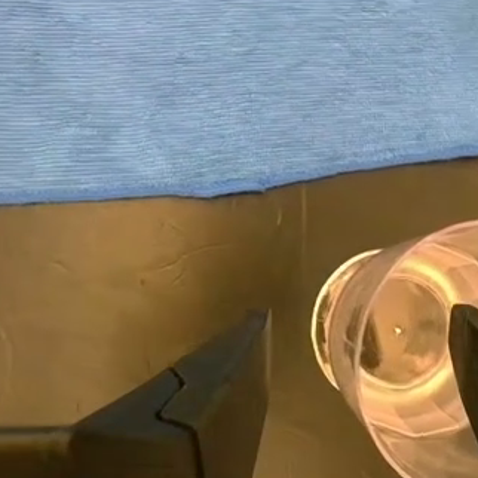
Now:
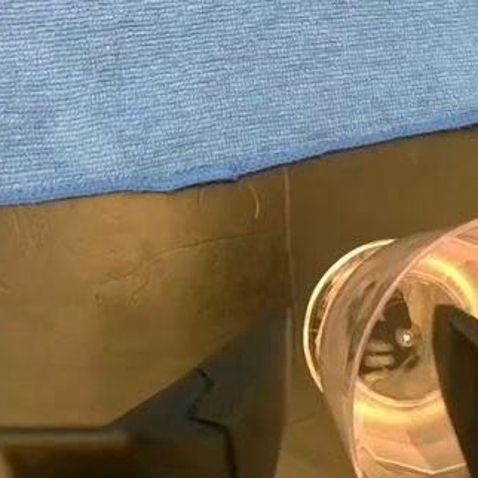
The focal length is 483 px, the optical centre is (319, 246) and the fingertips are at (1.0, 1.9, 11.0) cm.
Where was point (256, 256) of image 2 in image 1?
[276, 256]
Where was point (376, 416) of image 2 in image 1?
[371, 395]
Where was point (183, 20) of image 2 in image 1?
[227, 59]
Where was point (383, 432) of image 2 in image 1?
[377, 407]
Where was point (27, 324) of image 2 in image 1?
[84, 301]
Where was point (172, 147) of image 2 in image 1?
[213, 162]
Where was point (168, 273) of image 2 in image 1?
[202, 266]
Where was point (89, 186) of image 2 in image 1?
[143, 189]
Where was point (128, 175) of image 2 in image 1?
[175, 183]
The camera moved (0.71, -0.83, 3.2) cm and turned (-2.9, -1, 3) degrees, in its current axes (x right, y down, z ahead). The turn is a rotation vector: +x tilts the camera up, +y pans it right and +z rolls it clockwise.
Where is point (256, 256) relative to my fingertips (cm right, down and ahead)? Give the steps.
Same point in image 1: (276, 256)
Lens distortion: small
Corrected for the turn = (276, 256) rotated by (2.9, 1, -3) degrees = (284, 234)
Shift in x = 284 − 256 = 28 px
Pixels from centre = 284 − 319 = -35 px
Depth = (focal length × move right − pixels from centre × move ahead) / shift = (483 × 0.71 − (-35) × 3.2) / 28 = (342.93 − (-112)) / 28 = 454.93 / 28 = 16.2 cm
Right of the camera = (x − centre x) × depth / focal length = (256 − 319) × 16.2 / 483 = -2.1 cm
Down from the camera = (y − centre y) × depth / focal length = (256 − 246) × 16.2 / 483 = 0.3 cm
From the fingertips = (right, down, depth) − fingertips = (-2.1, 0.3, 16.2) − (1.0, 1.9, 11.0) = (-3.1, -1.6, 5.2) cm
If I closed now, would that point be between the fingertips? no
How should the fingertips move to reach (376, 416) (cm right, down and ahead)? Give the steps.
Same point in image 1: (371, 395)
Lens distortion: small
Corrected for the turn = (371, 395) rotated by (2.9, 1, -3) degrees = (386, 366)
Shift in y = 366 − 416 = -50 px
Pixels from centre = 366 − 246 = 120 px
Depth = (focal length × move down − pixels from centre × move ahead) / shift = (483 × (-0.83) − 120 × 3.2) / (-50) = (-400.89 − 384) / (-50) = -784.89 / (-50) = 15.7 cm
Right of the camera = (x − centre x) × depth / focal length = (376 − 319) × 15.7 / 483 = 1.9 cm
Down from the camera = (y − centre y) × depth / focal length = (416 − 246) × 15.7 / 483 = 5.5 cm
From the fingertips = (right, down, depth) − fingertips = (1.9, 5.5, 15.7) − (1.0, 1.9, 11.0) = (0.9, 3.6, 4.7) cm
If I closed now, would that point be between the fingertips? no
